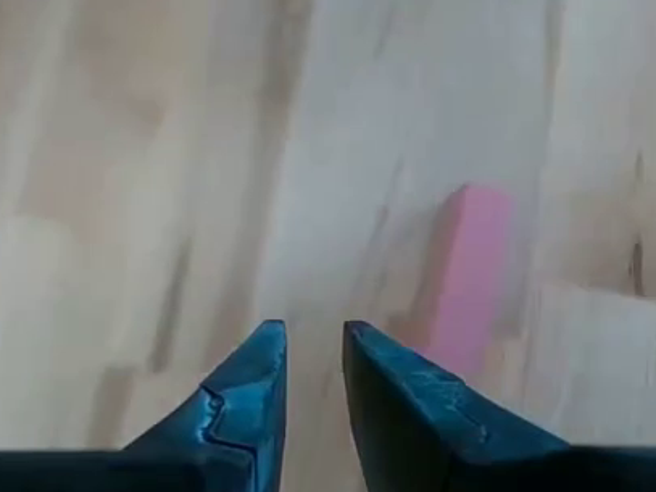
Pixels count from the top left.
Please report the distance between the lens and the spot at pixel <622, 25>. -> 19.3 cm.
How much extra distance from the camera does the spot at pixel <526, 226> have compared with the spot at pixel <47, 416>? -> 2.3 cm.
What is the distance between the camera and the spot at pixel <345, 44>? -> 18.4 cm.
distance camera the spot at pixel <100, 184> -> 16.9 cm.
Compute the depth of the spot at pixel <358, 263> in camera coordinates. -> 17.1 cm.
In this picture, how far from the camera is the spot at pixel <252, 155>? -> 17.5 cm.
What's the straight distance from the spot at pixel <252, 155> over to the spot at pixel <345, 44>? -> 5.2 cm.
